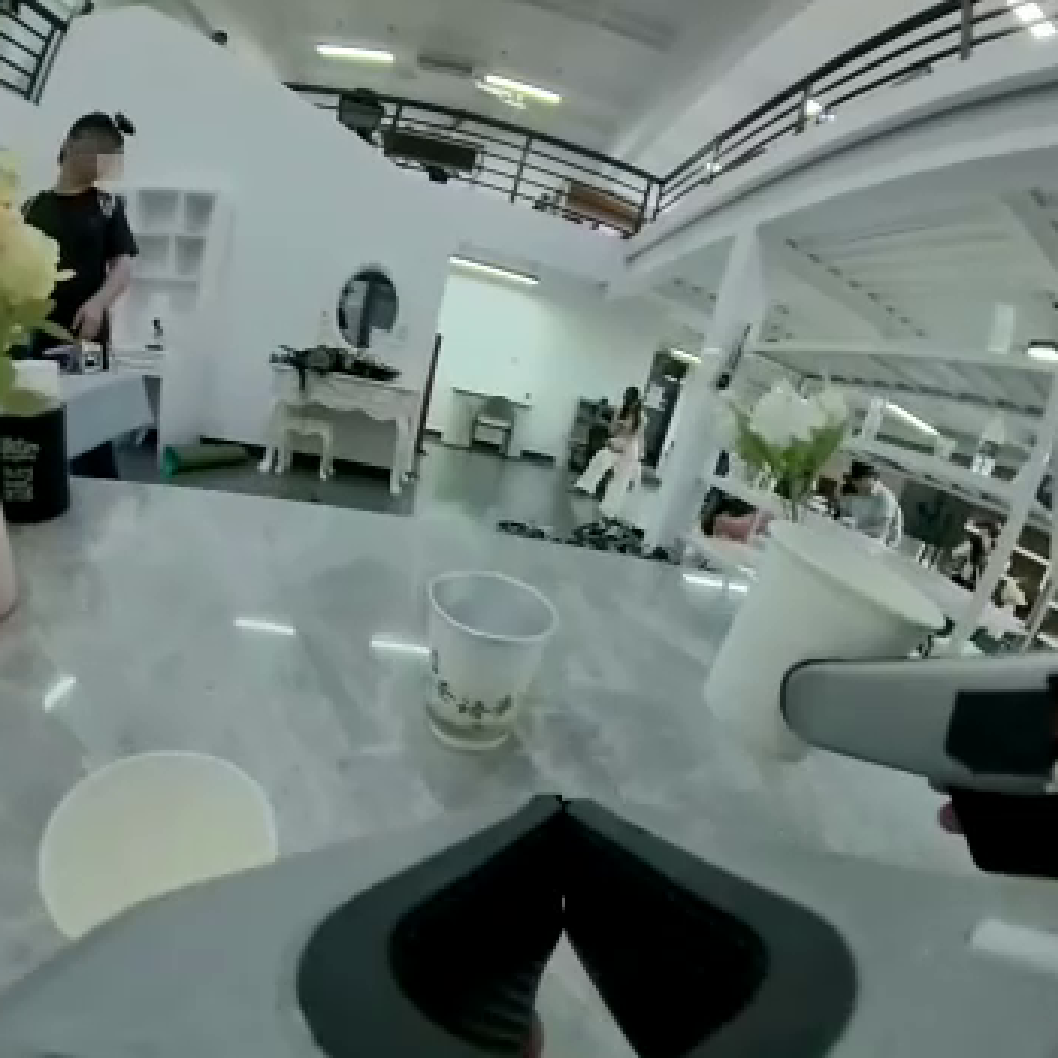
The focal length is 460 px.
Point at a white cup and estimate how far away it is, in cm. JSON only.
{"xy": [488, 690], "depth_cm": 23.6}
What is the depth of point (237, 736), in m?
0.21
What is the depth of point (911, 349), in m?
1.48
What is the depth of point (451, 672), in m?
0.23
